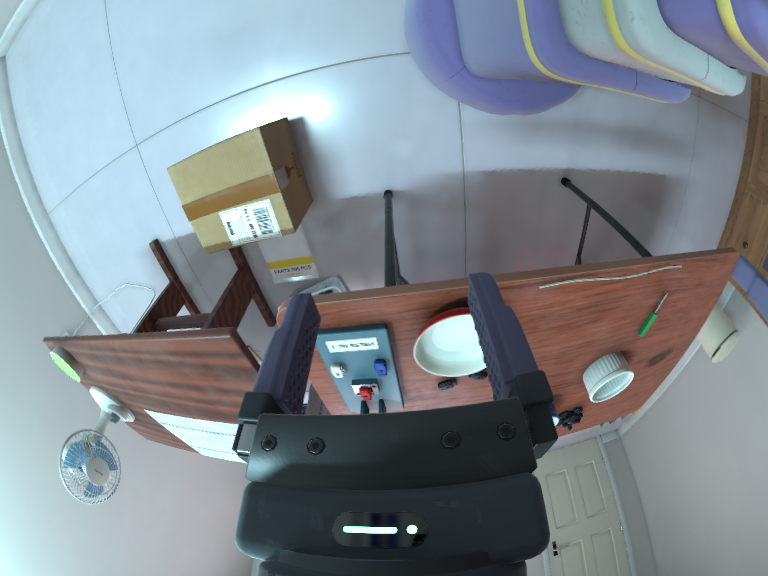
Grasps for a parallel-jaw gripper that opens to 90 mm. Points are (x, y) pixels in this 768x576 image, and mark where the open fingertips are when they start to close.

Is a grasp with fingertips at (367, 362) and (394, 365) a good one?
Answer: Yes

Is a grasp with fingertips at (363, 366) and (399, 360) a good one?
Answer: Yes

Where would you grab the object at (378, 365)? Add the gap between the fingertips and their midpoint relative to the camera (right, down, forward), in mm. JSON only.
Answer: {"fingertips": [[366, 365], [395, 365]], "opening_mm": 36, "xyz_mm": [-4, 97, 359]}

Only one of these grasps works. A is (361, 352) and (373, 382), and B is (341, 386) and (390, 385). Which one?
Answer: B

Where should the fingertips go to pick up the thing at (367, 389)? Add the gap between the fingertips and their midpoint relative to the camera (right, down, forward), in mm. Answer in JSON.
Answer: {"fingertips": [[346, 388], [386, 385]], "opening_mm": 56, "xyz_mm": [-24, 136, 387]}

